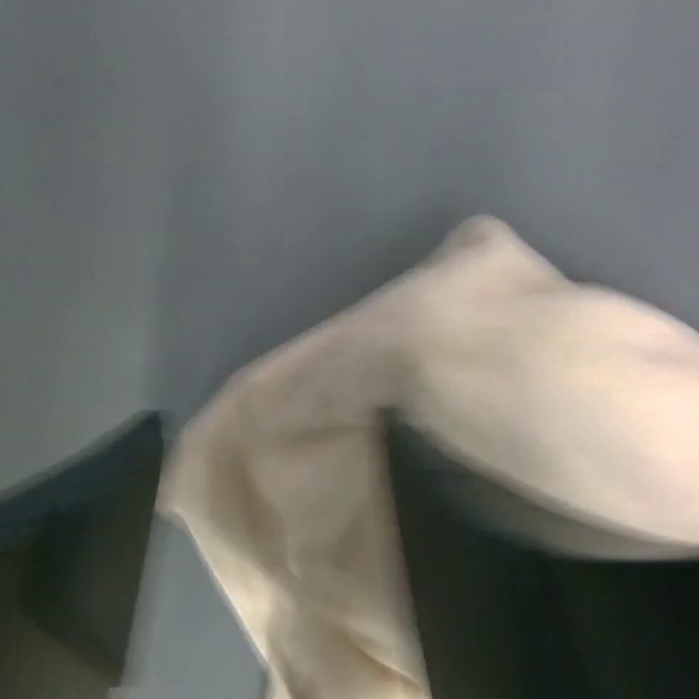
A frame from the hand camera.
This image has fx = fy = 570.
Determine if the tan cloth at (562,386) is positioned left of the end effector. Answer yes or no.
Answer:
No
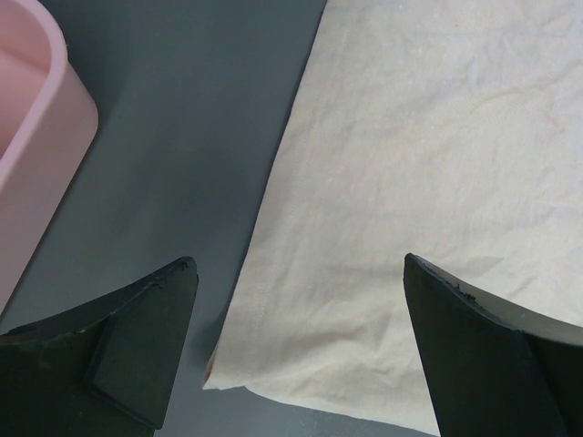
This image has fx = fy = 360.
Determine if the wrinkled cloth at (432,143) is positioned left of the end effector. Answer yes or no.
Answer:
No
